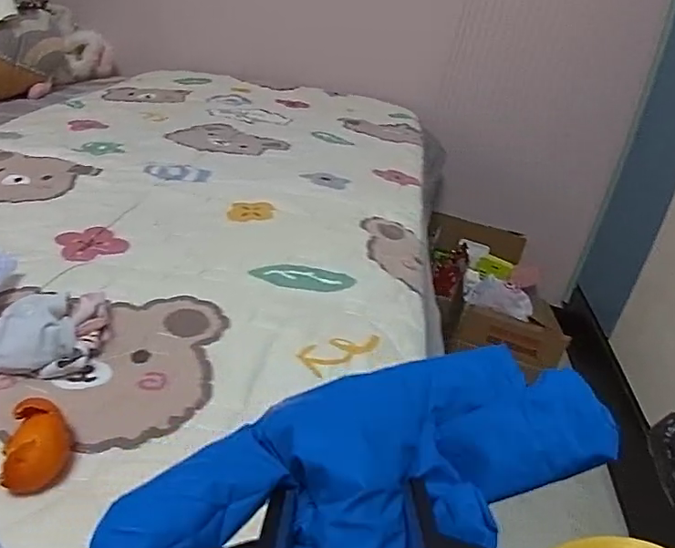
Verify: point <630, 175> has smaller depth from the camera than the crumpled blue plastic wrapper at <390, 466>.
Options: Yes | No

No

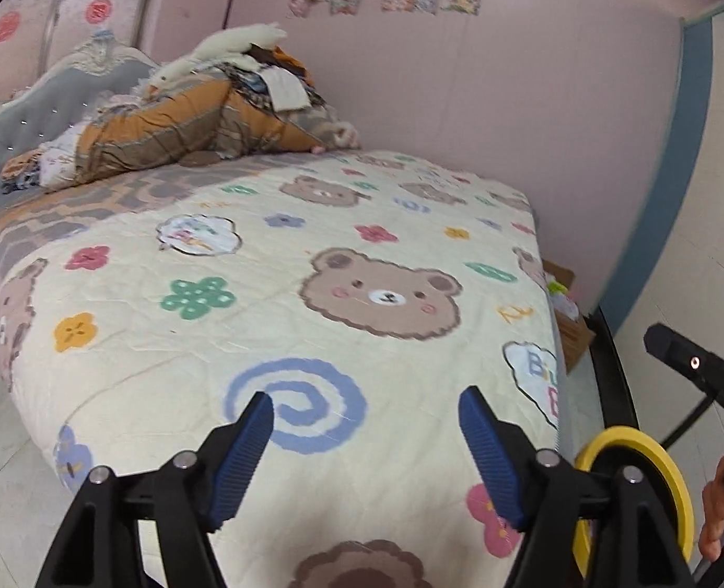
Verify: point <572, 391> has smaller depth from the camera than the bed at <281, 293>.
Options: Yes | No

No

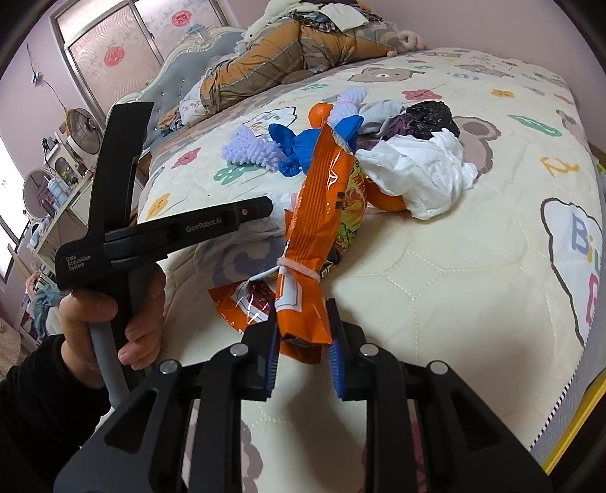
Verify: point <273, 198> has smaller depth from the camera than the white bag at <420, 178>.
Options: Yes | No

No

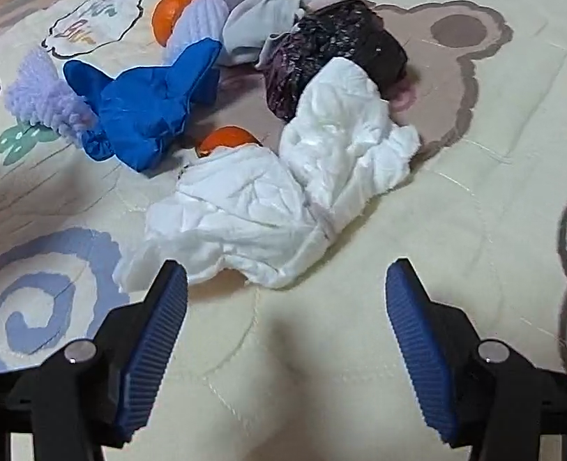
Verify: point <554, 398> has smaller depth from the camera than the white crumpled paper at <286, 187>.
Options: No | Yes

Yes

